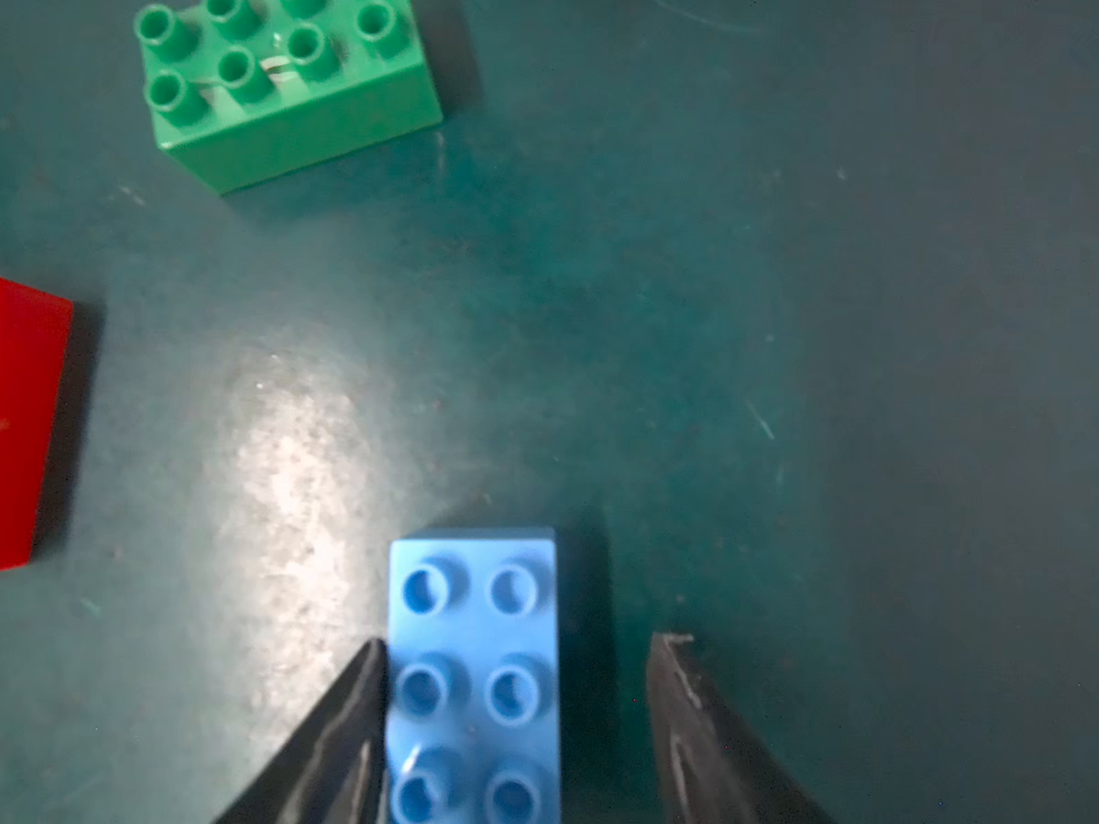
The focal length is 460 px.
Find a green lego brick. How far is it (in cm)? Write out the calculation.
Location: (280, 84)
Edges: (151, 109), (418, 33)
Size in the image = sqrt((418 - 151)^2 + (109 - 33)^2) = 278 px
Real size ≈ 6.3 cm
Distance from the camera = focal length * real size / size in the image = 460 * 6.3 / 278 = 10.4 cm
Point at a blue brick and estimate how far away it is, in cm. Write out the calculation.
Location: (472, 581)
Edges: (390, 677), (557, 676)
Size in the image = sqrt((557 - 390)^2 + (677 - 676)^2) = 167 px
Real size ≈ 3.0 cm
Distance from the camera = focal length * real size / size in the image = 460 * 3.0 / 167 = 8.3 cm
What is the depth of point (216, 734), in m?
0.111
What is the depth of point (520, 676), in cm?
8.3
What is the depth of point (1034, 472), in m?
0.105
